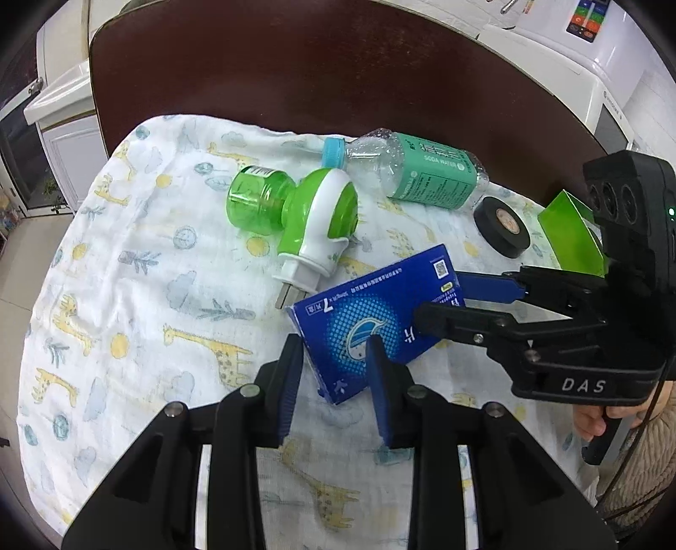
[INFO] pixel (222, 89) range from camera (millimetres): 174
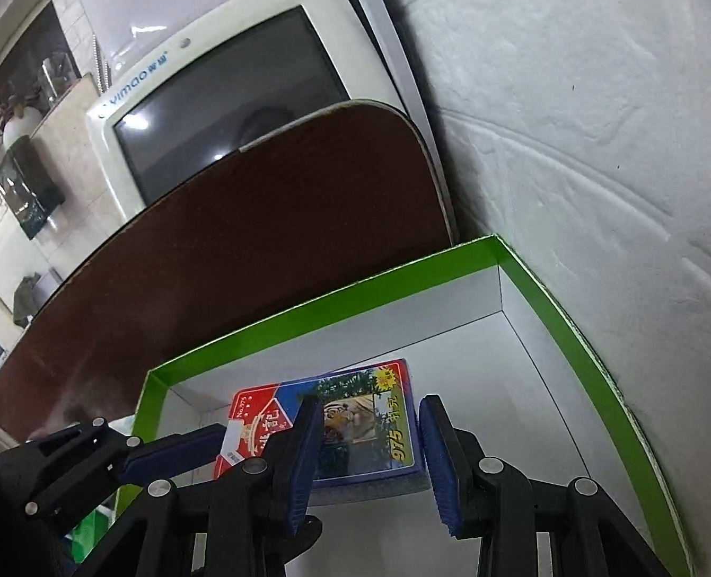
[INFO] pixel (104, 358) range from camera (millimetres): 226
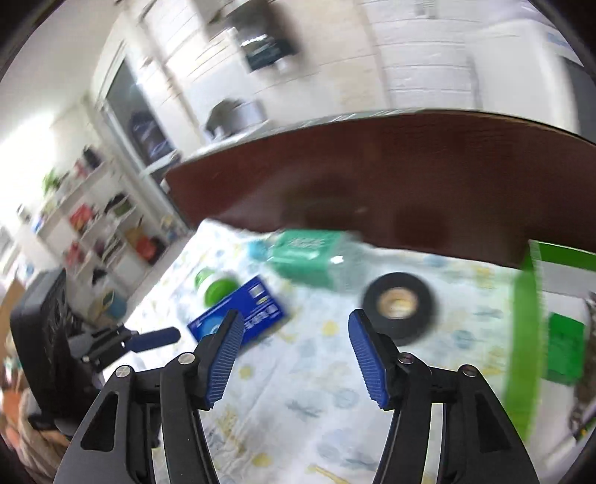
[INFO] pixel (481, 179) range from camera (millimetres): 135
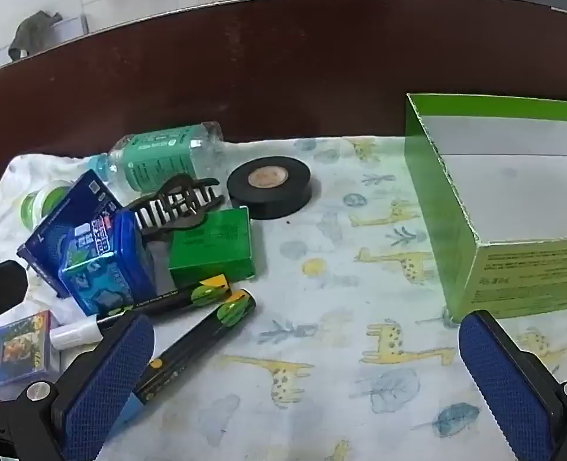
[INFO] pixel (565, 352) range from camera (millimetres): 166
